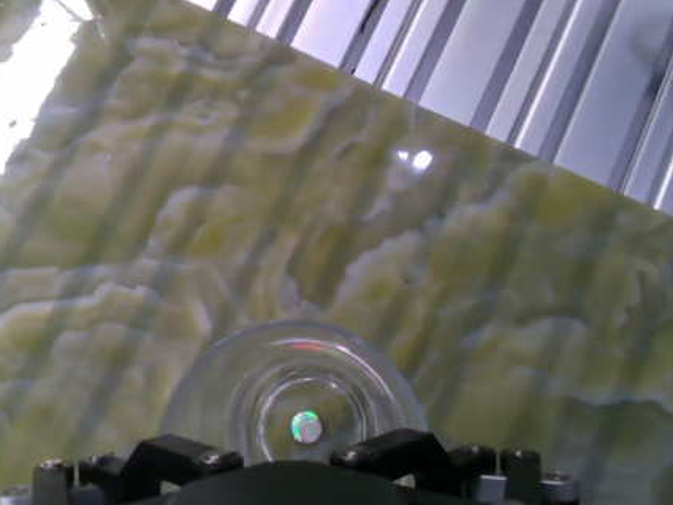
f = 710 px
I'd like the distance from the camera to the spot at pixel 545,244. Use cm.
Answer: 38.8 cm
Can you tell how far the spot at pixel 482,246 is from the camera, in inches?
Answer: 15.2 in
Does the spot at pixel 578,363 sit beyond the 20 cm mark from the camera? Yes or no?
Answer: Yes
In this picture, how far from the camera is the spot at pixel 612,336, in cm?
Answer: 38.0 cm
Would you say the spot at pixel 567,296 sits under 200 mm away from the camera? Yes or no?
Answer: No
